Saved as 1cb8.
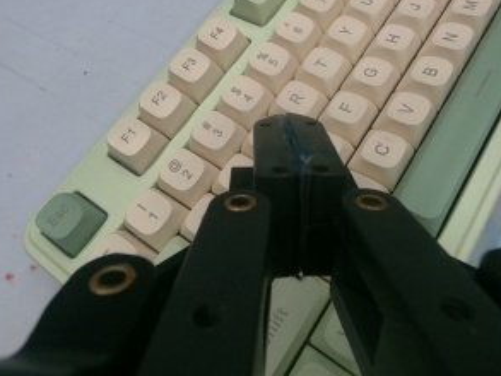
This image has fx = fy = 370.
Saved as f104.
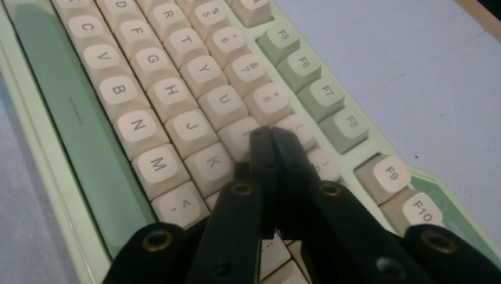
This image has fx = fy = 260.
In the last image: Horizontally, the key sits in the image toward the left.
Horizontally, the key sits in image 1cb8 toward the left.
